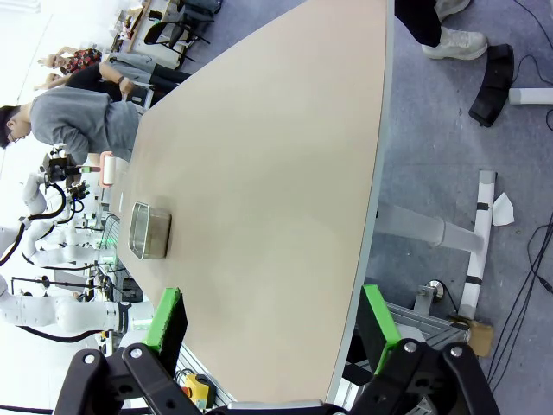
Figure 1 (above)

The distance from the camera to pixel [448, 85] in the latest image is 106.4cm.
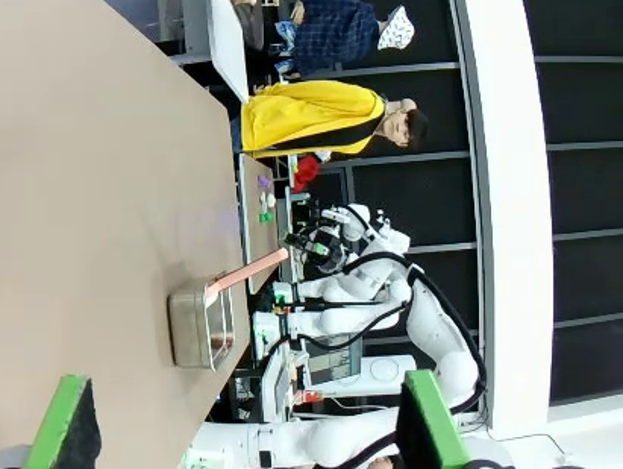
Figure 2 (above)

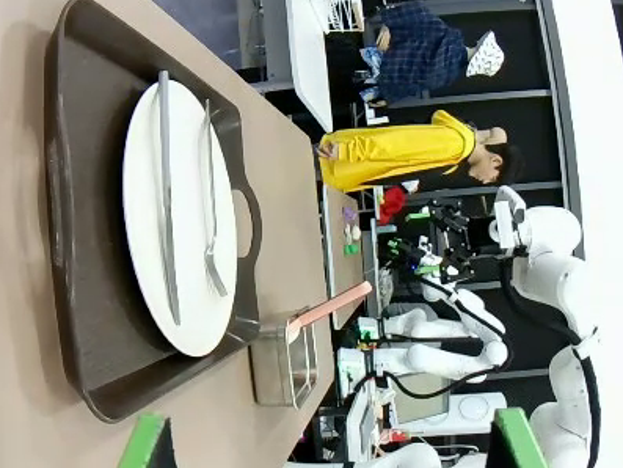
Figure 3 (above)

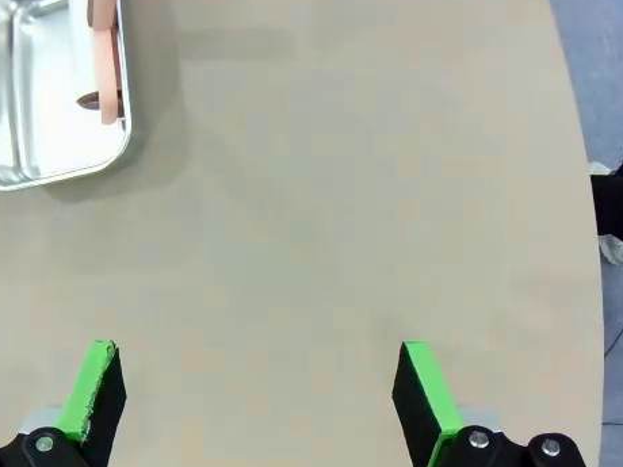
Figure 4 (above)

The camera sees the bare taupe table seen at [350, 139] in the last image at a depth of 36.4cm.
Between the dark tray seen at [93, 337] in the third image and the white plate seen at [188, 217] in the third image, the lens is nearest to the dark tray.
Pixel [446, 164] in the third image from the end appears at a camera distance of 483.1cm.
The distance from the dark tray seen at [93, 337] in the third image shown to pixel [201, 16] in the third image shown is 262.7cm.
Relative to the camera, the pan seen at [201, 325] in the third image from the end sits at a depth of 70.5cm.
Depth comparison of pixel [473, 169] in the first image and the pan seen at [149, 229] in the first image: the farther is pixel [473, 169] in the first image.
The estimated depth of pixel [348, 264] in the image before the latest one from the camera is 260.8cm.
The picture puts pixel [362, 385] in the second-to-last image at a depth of 235.0cm.
